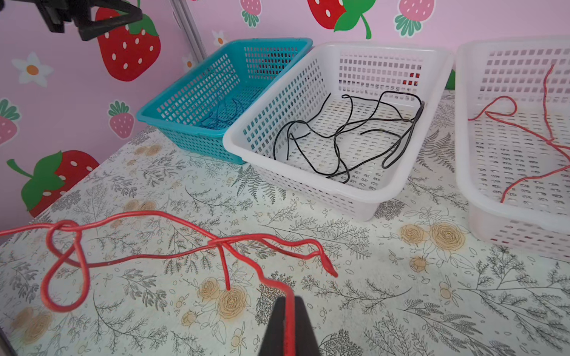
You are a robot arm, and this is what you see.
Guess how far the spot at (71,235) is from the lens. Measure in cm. 48.4 centimetres
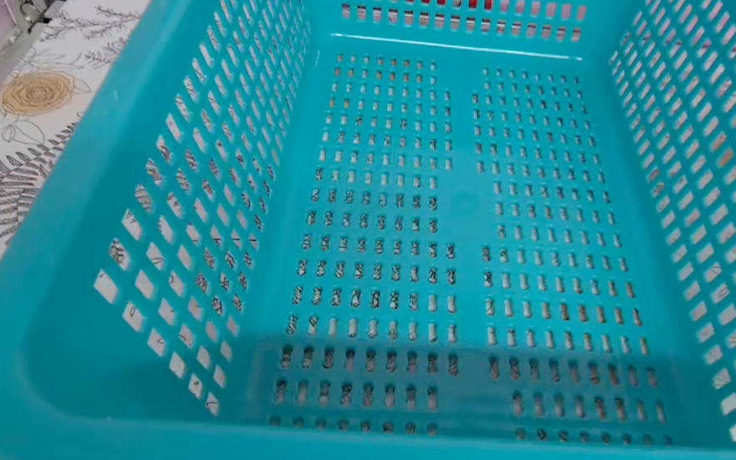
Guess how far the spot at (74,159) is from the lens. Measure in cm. 16.6 centimetres
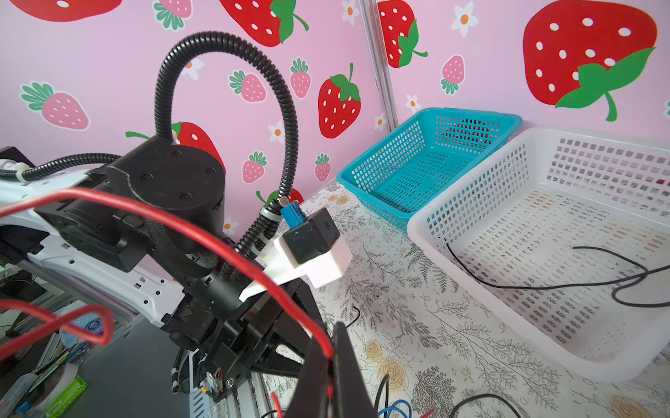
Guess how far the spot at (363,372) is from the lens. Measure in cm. 36.3 centimetres
